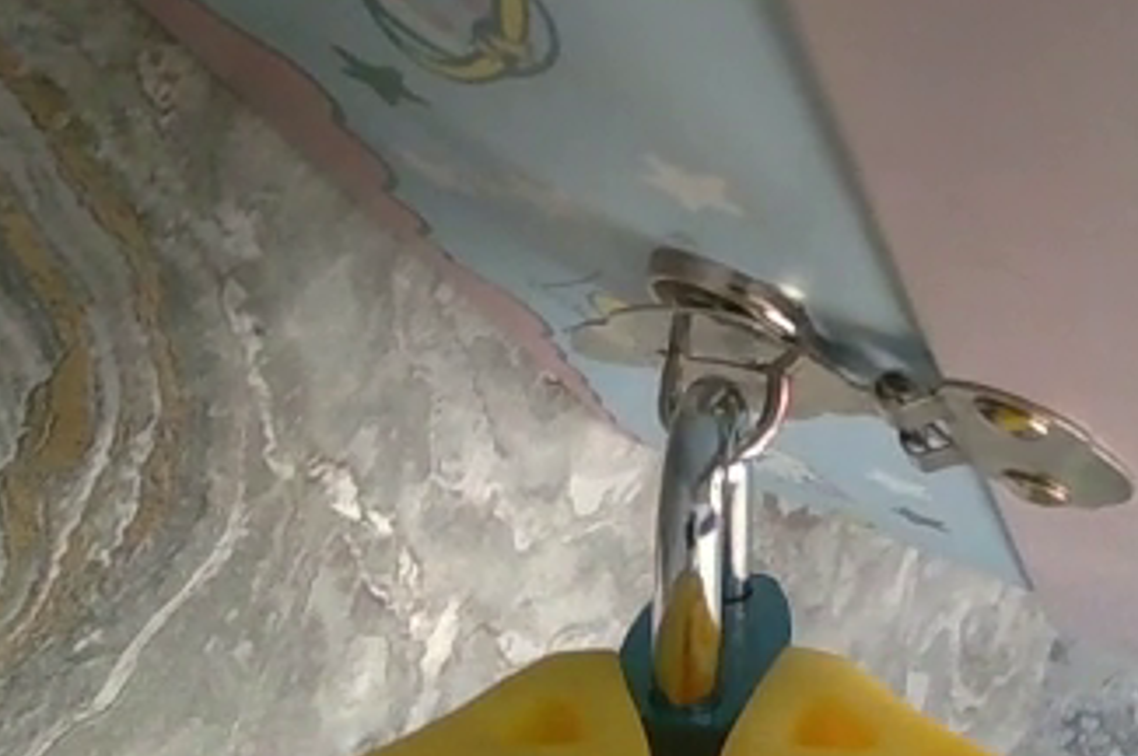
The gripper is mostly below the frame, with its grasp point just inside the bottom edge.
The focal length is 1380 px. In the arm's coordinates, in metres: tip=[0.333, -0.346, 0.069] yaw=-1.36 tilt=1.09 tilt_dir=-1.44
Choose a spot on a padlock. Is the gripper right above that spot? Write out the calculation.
Padlock: at (702, 596)
Going straight down, the gripper lands at: (133, 505)
Error right in the picture ~ 0.003 m
Error up in the picture ~ 0.012 m (as if seen from straight overhead; perspective puts the point's pixel below the landing spot)
Picture right, in the arm's axes = (cos(yaw), sin(yaw)) = (cos(-1.36), sin(-1.36)) = (0.209, -0.978)
Picture up, in the arm's axes = (-sin(yaw), cos(yaw)) = (0.978, 0.209)
Move = error right * picture right + error up * picture up = 0.003 * (0.209, -0.978) + 0.012 * (0.978, 0.209) = (0.012, 0.000) m
New position = tip + move = (0.333, -0.346) + (0.012, 0.000) = (0.345, -0.346) m
Distance to move = sqrt(0.012**2 + 0.000**2) = 0.012 m
Lined up (within 0.02 m)? 0.012 < 0.02, so yes
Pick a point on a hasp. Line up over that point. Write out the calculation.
Hasp: at (824, 372)
Going straight down, the gripper lands at: (133, 505)
Error right in the picture ~ 0.031 m
Error up in the picture ~ 0.010 m
Picture right, in the arm's axes = (cos(yaw), sin(yaw)) = (cos(-1.36), sin(-1.36)) = (0.209, -0.978)
Picture up, in the arm's axes = (-sin(yaw), cos(yaw)) = (0.978, 0.209)
Move = error right * picture right + error up * picture up = 0.031 * (0.209, -0.978) + 0.010 * (0.978, 0.209) = (0.016, -0.028) m
New position = tip + move = (0.333, -0.346) + (0.016, -0.028) = (0.349, -0.374) m
Distance to move = sqrt(0.016**2 + (-0.028)**2) = 0.032 m
Already lined up (within 0.02 m)? 0.032 >= 0.02, so no
